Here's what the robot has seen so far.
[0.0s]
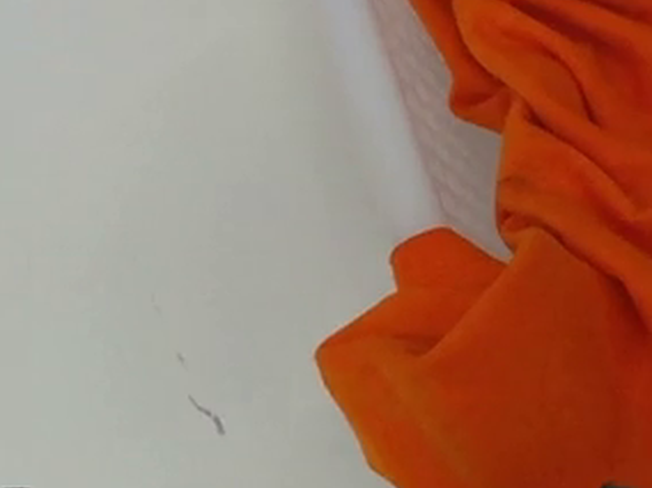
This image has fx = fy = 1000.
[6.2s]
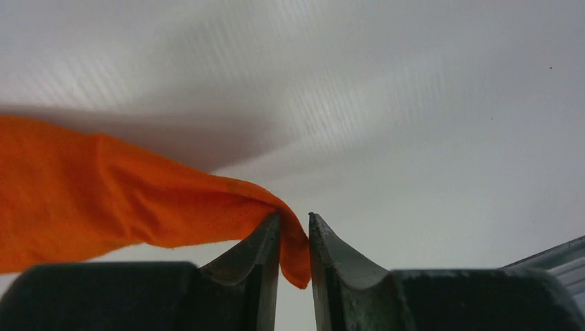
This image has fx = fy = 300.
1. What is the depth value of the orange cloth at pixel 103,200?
16.7 centimetres, roughly.
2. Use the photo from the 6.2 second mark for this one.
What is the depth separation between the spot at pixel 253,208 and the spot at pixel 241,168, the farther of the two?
It's 5.1 centimetres farther away.
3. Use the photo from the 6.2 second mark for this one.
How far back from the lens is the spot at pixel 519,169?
25.2 centimetres.
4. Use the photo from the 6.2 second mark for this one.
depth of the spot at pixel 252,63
It's about 17.6 centimetres away.
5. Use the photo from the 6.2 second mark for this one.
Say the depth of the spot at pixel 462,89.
Around 20.7 centimetres.
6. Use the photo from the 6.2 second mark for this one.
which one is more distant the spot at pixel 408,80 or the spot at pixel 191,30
The spot at pixel 408,80 is further away.
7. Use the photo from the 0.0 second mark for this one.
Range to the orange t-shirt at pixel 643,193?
Its depth is about 25.2 centimetres.
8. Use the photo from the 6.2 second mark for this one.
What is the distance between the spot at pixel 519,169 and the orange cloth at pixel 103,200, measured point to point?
The distance is about 31.0 centimetres.
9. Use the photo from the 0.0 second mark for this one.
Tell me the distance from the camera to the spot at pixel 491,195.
Roughly 28.0 centimetres from the viewpoint.
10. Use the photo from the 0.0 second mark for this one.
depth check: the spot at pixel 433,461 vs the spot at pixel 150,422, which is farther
The spot at pixel 150,422 lies farther out.
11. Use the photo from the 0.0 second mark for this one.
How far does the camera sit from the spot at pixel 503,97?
Somewhere near 28.6 centimetres.
